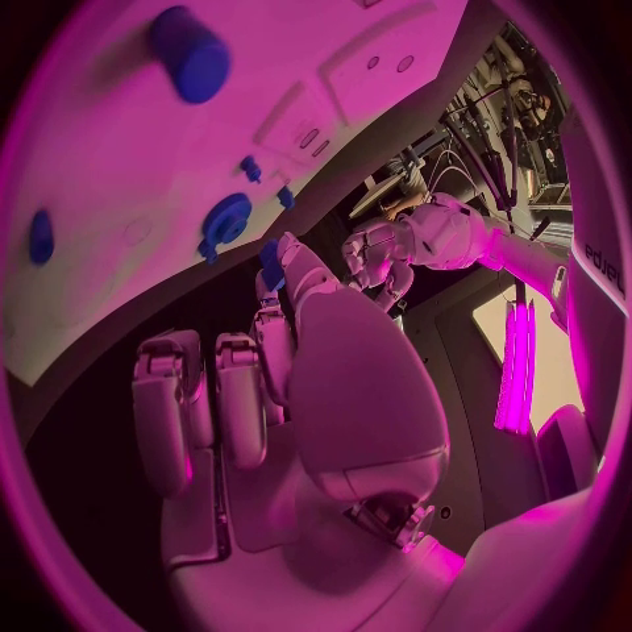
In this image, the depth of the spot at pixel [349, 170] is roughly 35 cm.
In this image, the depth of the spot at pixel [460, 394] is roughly 126 cm.
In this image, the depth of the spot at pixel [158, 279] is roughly 16 cm.
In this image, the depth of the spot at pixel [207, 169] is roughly 10 cm.
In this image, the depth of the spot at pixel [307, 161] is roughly 19 cm.
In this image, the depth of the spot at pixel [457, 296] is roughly 218 cm.
